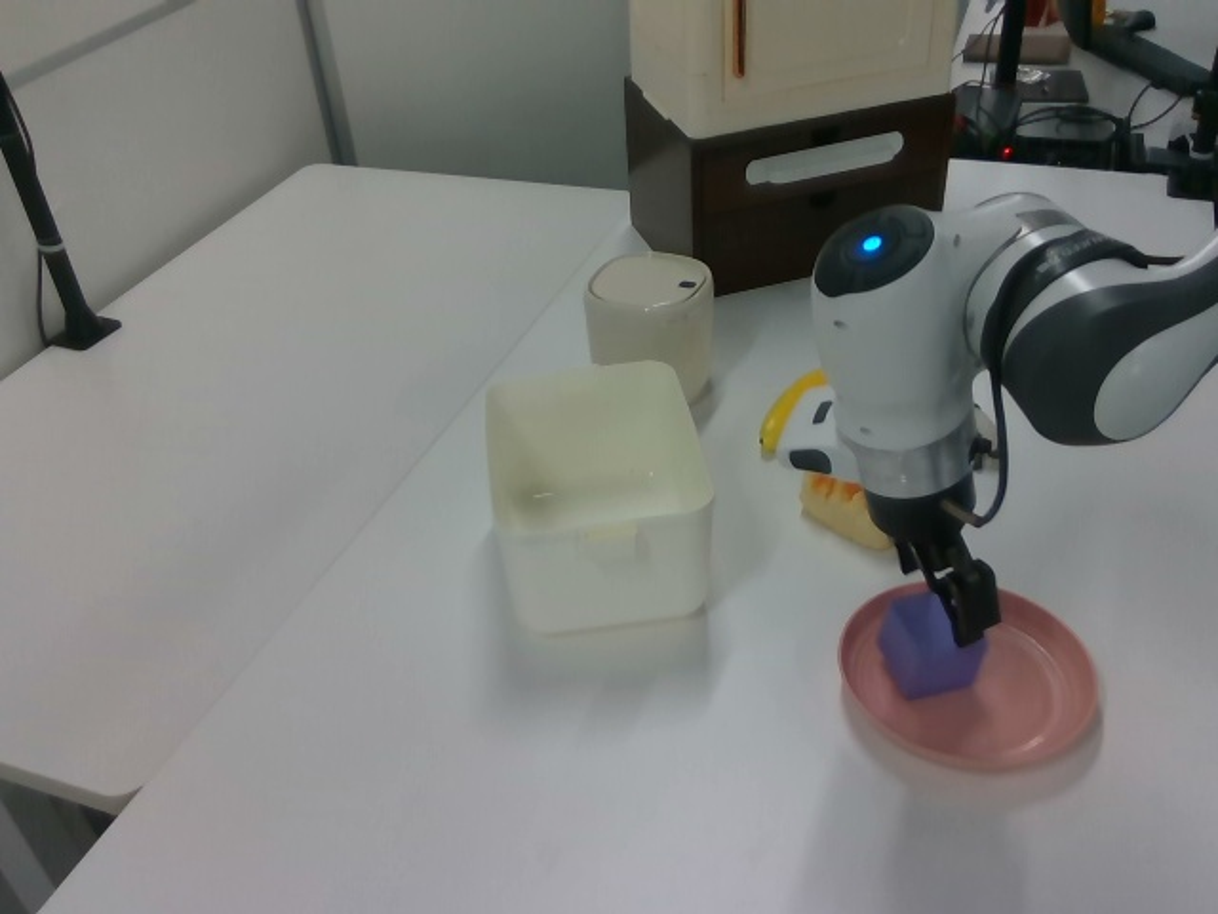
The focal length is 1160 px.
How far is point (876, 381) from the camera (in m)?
0.679
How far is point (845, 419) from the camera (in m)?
0.731
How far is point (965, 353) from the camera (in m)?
0.703
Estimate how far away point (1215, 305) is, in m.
0.607
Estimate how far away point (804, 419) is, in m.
0.788
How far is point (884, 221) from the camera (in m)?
0.662
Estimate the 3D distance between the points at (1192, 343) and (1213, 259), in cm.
4.6
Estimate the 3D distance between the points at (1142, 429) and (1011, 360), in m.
0.078
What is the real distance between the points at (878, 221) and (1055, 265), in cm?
10.0
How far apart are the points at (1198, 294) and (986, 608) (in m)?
0.275
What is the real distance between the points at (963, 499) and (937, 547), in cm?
4.1
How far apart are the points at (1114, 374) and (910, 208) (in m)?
0.146
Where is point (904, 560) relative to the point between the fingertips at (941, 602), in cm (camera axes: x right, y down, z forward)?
-2.4, -3.1, 1.5
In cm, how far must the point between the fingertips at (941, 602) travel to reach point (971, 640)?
5.0
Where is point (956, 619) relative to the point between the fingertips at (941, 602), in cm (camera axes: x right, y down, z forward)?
-0.8, 0.4, -6.8
